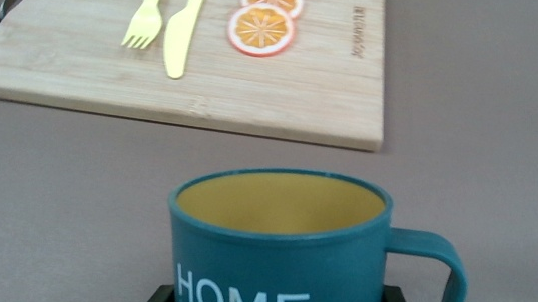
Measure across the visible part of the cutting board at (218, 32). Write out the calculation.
True size ≈ 32.1 cm
Endpoints: (19, 5), (383, 56)
Size in pixels = √((383 - 19)² + (56 - 5)²) = 368 px
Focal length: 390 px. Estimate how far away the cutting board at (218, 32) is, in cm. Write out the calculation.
Distance from the camera = focal length · true size / size in pixels = 390 · 32.1 / 368 = 34.0 cm
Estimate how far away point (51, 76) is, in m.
0.301
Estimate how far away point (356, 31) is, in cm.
35.6
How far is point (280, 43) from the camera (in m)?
0.333
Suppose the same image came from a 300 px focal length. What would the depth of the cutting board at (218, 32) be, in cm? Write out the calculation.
Distance from the camera = focal length · true size / size in pixels = 300 · 32.1 / 368 = 26.2 cm
